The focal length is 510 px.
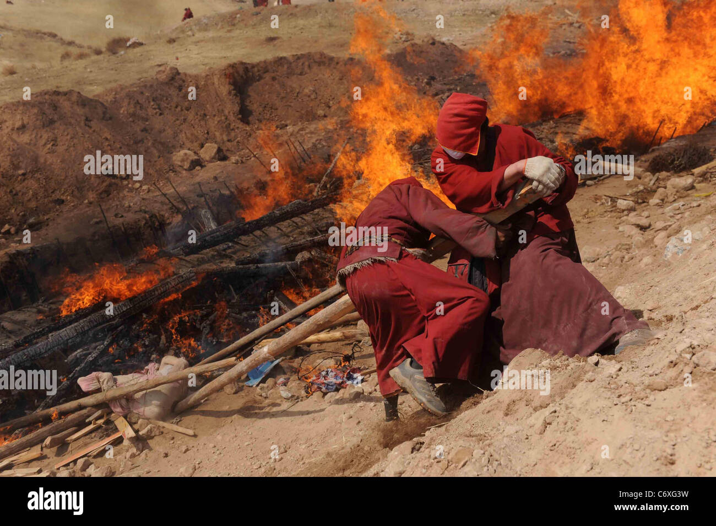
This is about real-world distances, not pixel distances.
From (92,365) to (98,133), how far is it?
7604 millimetres

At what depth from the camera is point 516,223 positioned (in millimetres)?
3574

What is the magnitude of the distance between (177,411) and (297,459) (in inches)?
75.9

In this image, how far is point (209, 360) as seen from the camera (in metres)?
5.65

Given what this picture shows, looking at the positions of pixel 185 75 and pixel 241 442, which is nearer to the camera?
pixel 241 442

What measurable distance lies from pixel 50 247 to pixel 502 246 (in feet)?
26.6

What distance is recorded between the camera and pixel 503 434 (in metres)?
2.76

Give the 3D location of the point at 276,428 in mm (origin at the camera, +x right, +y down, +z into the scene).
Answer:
(-740, 1503, 4625)

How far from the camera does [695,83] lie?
1080cm

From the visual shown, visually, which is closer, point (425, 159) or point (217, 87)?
point (425, 159)

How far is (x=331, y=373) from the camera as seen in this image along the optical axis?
17.7 ft

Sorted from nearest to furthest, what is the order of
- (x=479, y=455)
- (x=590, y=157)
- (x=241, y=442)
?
(x=479, y=455) → (x=241, y=442) → (x=590, y=157)

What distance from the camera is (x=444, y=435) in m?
3.03

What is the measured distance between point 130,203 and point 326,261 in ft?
16.6

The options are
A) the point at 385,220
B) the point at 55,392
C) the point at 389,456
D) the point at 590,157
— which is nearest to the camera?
the point at 389,456

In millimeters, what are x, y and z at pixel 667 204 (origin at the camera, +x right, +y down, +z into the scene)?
(4500, -845, 7387)

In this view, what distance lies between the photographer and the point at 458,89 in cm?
1482

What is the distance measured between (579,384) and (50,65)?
64.3ft

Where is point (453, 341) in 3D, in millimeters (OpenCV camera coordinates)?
(622, 511, 3305)

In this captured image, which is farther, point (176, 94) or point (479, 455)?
point (176, 94)

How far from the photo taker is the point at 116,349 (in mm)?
6344

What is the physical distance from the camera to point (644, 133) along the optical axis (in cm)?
1062

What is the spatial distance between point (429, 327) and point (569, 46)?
57.9 ft
